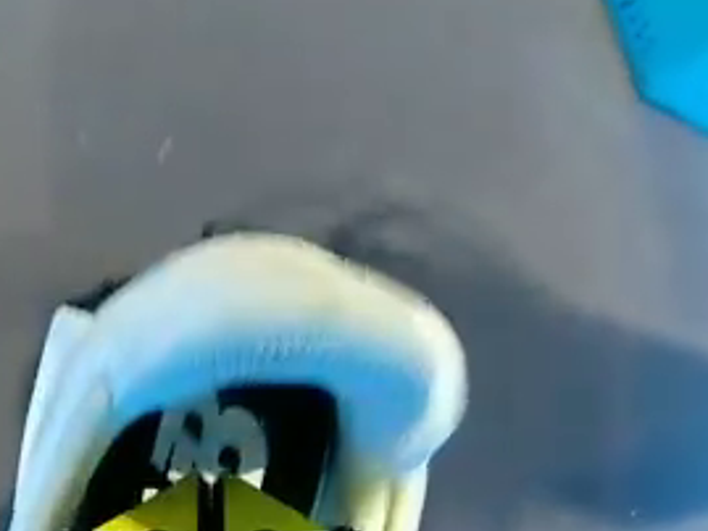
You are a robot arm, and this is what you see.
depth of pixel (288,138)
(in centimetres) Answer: 20.0
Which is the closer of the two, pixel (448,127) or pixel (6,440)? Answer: pixel (6,440)
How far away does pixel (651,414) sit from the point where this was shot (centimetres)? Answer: 27.0
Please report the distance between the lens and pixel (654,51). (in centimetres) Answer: 31.1
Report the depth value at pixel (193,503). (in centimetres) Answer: 9.1
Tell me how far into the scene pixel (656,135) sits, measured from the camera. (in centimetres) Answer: 32.7
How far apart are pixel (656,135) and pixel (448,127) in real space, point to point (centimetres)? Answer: 19.0
